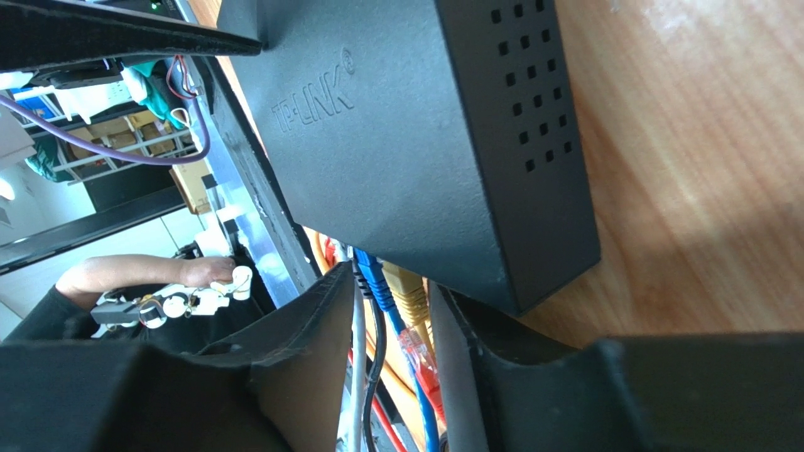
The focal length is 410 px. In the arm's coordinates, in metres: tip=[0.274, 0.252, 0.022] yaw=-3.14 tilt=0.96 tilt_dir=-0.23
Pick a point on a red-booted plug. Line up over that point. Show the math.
Red-booted plug: at (424, 368)
Where the gripper would land: (395, 271)
Error right in the image ≈ 0.028 m
Error up in the image ≈ -0.021 m
Image right, in the arm's axes = (cos(yaw), sin(yaw)) = (cos(-3.14), sin(-3.14)) = (-1.000, -0.002)
Image up, in the arm's axes = (-sin(yaw), cos(yaw)) = (0.002, -1.000)
Move = error right × image right + error up × image up = 0.028 × (-1.000, -0.002) + (-0.021) × (0.002, -1.000) = (-0.028, 0.021) m
Goal = tip + move = (0.274, 0.252) + (-0.028, 0.021) = (0.246, 0.273) m
Length of the move = √((-0.028)² + 0.021²) = 0.035 m
Lined up to begin with (within 0.02 m)? 0.035 ≥ 0.02, so no
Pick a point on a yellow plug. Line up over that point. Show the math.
Yellow plug: at (408, 294)
Where the gripper would land: (395, 271)
Error right in the image ≈ 0.011 m
Error up in the image ≈ 0.000 m
Image right, in the arm's axes = (cos(yaw), sin(yaw)) = (cos(-3.14), sin(-3.14)) = (-1.000, -0.002)
Image up, in the arm's axes = (-sin(yaw), cos(yaw)) = (0.002, -1.000)
Move = error right × image right + error up × image up = 0.011 × (-1.000, -0.002) + 0.000 × (0.002, -1.000) = (-0.011, 0.000) m
Goal = tip + move = (0.274, 0.252) + (-0.011, 0.000) = (0.263, 0.252) m
Length of the move = √((-0.011)² + 0.000²) = 0.011 m
Lined up to begin with (within 0.02 m)? 0.011 < 0.02, so yes
